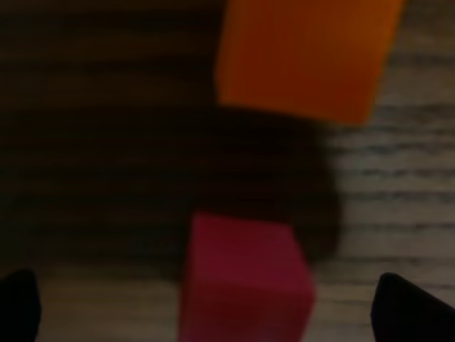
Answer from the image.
**Of the two upright gridlines in a rule-of-thirds overlay, which one, left or right, is closer to the orange cube at x=313, y=30?**
Right.

**Pushing it toward the image centre, which direction does the orange cube at x=313, y=30 go: left or right?**
Left.

